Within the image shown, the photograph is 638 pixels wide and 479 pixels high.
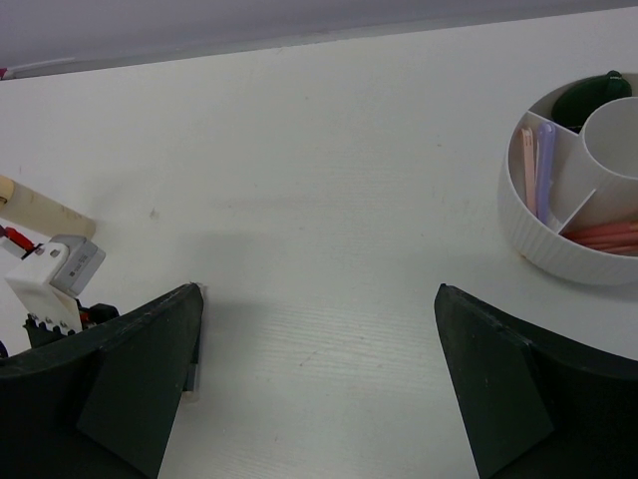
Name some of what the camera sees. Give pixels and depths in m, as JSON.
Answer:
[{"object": "table", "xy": [319, 339], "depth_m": 0.374}, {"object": "green disc", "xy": [588, 95], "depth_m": 0.296}, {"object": "white divided bowl", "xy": [553, 249], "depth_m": 0.277}]

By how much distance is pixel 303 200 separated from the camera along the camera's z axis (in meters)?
0.436

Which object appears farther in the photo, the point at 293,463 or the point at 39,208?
the point at 39,208

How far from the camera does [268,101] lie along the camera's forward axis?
0.506 metres

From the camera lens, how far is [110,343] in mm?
88

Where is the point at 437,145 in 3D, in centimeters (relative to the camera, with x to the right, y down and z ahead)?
(12.8, -9.7, 41.2)

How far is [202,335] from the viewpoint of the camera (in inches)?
16.19

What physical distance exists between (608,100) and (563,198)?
0.268ft

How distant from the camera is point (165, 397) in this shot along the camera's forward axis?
117 millimetres

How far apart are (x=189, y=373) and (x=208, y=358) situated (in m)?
0.023

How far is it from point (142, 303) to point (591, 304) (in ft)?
1.463

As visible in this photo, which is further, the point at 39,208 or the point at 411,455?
the point at 39,208

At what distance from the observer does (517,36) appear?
0.432 m

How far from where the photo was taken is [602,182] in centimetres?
25.1

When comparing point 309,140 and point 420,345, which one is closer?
point 420,345

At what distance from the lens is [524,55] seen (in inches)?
16.59

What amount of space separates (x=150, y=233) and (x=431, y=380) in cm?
36.2

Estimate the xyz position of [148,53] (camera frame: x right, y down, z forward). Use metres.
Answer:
(-0.270, -0.298, 0.628)
